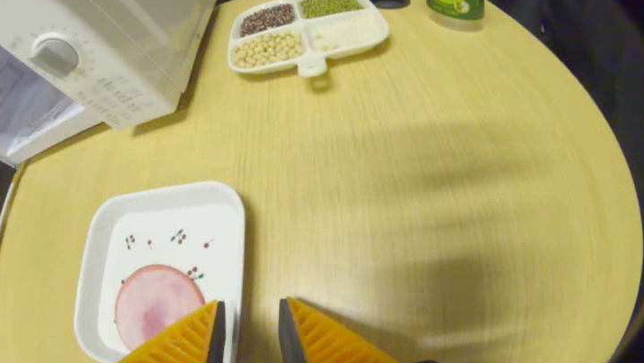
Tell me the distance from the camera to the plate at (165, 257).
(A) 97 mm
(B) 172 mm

B

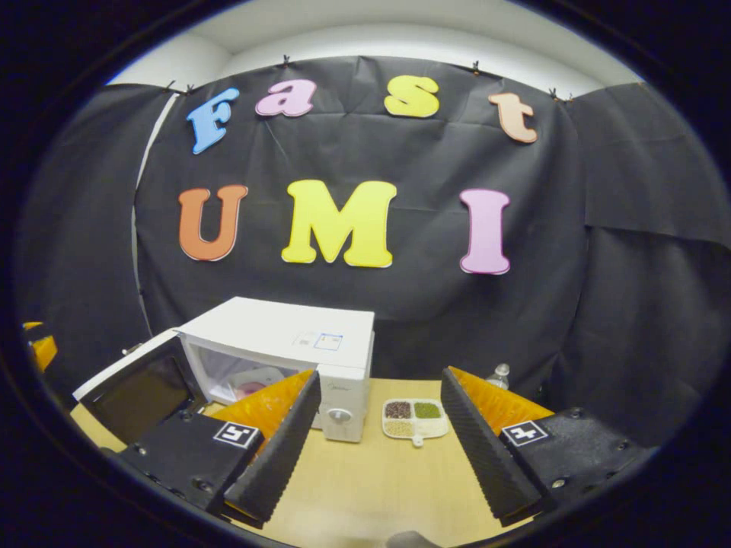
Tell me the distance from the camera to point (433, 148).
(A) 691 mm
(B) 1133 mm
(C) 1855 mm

A

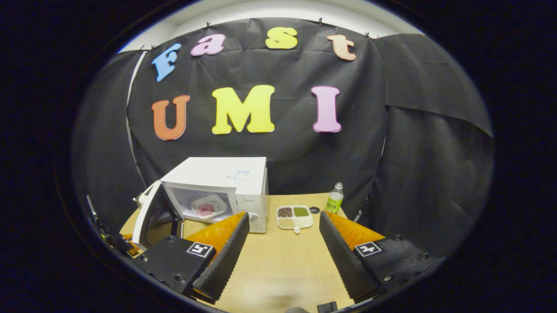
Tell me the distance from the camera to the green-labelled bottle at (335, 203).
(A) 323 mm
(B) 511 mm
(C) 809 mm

B

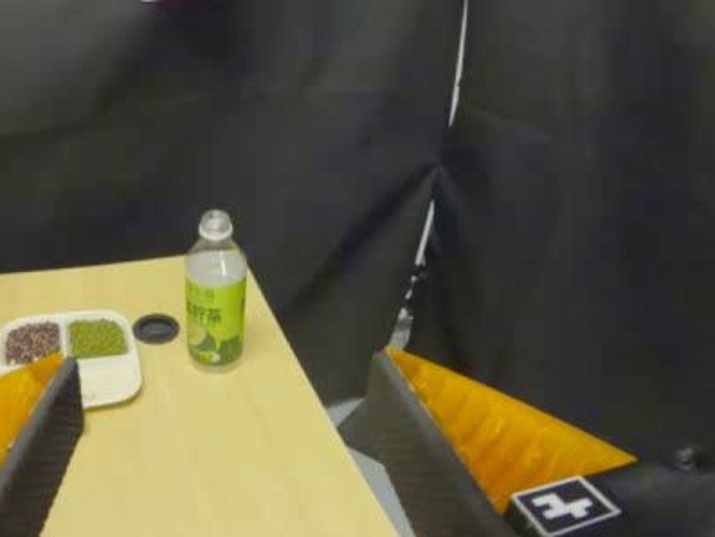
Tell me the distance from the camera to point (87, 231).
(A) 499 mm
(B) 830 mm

B

